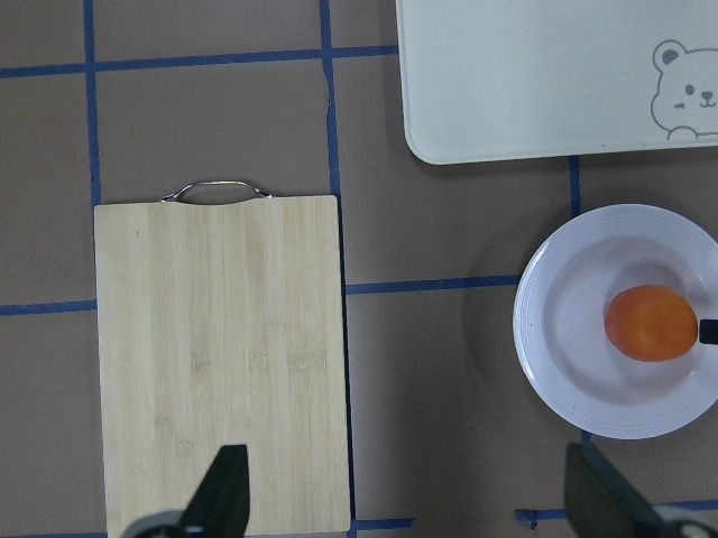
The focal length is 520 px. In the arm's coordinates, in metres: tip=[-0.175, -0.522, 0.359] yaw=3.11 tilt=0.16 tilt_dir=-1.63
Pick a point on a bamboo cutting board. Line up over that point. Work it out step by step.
Bamboo cutting board: at (219, 359)
Going straight down, the gripper lands at: (376, 343)
Error right in the picture ~ -0.157 m
Error up in the picture ~ -0.013 m
Picture right, in the arm's axes = (cos(yaw), sin(yaw)) = (cos(3.11), sin(3.11)) = (-1.000, 0.032)
Picture up, in the arm's axes = (-sin(yaw), cos(yaw)) = (-0.032, -1.000)
Move = error right * picture right + error up * picture up = -0.157 * (-1.000, 0.032) + (-0.013) * (-0.032, -1.000) = (0.157, 0.008) m
Goal = tip + move = (-0.175, -0.522) + (0.157, 0.008) = (-0.018, -0.514) m
Length of the move = sqrt(0.157**2 + 0.008**2) = 0.157 m
Lined up before the move (within 0.02 m)? 0.157 >= 0.02, so no
